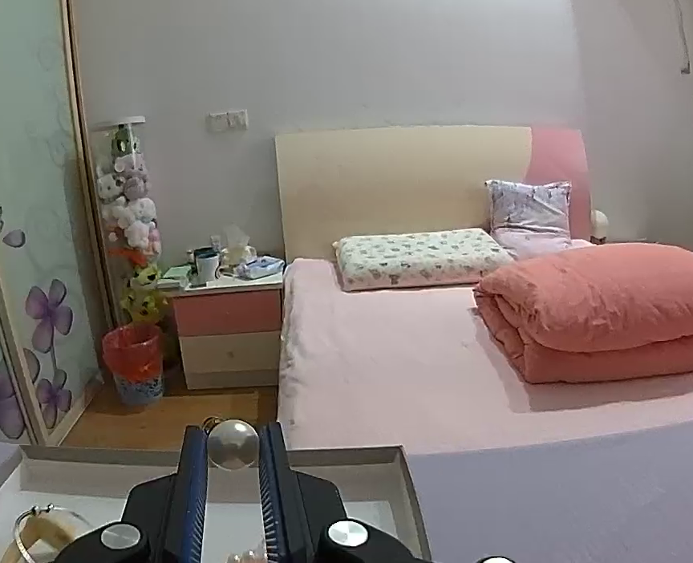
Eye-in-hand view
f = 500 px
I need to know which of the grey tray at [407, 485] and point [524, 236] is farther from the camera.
point [524, 236]

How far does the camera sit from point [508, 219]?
209.3 centimeters

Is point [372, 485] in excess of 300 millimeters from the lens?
yes

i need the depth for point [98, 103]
198.6 centimeters

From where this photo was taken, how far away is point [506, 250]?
192.4 centimeters

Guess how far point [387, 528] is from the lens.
31.8 centimeters

